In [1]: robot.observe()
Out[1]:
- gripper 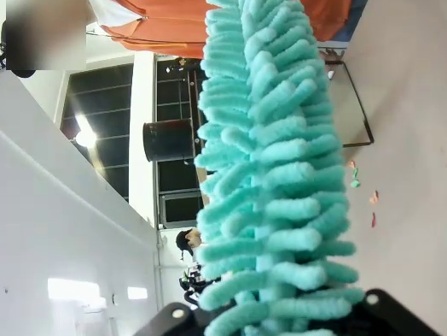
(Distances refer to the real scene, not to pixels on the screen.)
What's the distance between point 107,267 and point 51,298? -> Estimated: 1.25 m.
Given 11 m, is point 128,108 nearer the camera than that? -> Yes.
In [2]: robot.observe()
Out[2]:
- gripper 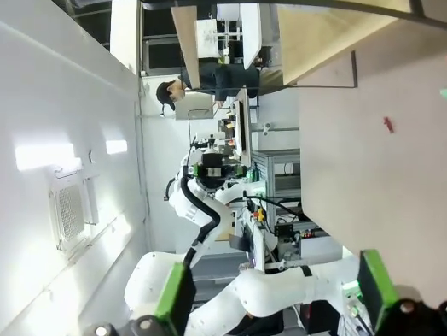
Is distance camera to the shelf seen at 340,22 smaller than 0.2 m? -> No.
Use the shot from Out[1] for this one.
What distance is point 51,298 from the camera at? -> It's 2.13 m away.
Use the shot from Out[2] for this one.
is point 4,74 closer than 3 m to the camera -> Yes.
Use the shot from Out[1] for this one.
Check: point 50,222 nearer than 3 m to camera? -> Yes.
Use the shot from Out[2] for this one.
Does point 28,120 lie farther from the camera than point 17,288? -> Yes.
